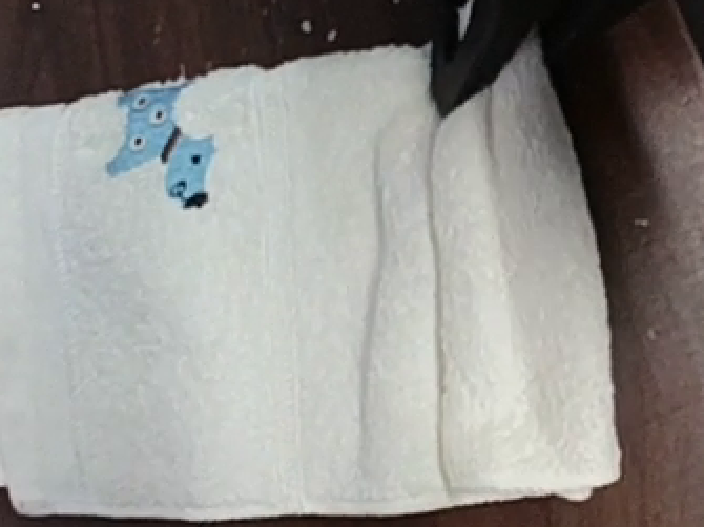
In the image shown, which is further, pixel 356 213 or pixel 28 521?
pixel 28 521

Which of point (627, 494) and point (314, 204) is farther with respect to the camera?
point (314, 204)

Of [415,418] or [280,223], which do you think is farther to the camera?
[280,223]

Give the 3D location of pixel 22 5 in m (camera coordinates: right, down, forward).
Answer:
(-0.138, -0.104, 0.258)

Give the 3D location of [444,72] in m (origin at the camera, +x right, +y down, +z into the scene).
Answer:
(0.025, -0.051, 0.185)

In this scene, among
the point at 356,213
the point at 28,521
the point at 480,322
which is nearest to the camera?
the point at 480,322

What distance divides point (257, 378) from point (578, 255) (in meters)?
0.095

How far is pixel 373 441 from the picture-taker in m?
0.184

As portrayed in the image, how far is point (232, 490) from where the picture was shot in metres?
0.197

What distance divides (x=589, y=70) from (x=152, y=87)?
0.139m

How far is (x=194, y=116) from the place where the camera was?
0.703 feet

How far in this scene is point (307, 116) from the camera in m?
0.206

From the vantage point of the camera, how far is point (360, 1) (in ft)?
0.719

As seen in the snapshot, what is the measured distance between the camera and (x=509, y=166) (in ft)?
0.570

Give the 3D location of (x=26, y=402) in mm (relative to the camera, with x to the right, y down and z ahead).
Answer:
(-106, 45, 212)

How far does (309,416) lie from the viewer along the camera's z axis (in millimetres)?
192

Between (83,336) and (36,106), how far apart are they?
0.095 meters

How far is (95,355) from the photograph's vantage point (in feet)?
0.685

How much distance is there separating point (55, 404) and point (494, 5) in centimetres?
17.4

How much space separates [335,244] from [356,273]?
11mm

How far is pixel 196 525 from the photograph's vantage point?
0.667 ft

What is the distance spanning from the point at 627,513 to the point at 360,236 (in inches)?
4.20

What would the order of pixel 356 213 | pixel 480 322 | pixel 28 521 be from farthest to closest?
pixel 28 521, pixel 356 213, pixel 480 322
